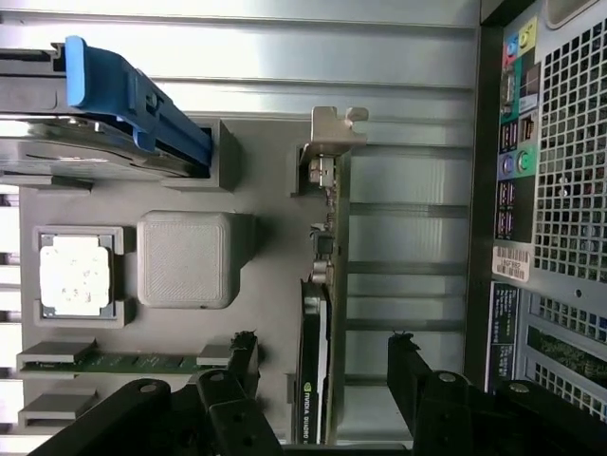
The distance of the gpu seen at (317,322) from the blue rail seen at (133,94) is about 121 mm.
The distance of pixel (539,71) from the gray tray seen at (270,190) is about 167 mm.
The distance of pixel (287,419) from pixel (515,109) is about 246 mm.
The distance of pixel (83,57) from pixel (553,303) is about 246 mm.
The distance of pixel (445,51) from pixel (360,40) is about 57 mm.
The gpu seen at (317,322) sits 175 mm from the camera.
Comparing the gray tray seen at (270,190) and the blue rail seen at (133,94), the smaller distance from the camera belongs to the blue rail.
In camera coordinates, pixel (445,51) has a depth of 248 mm.
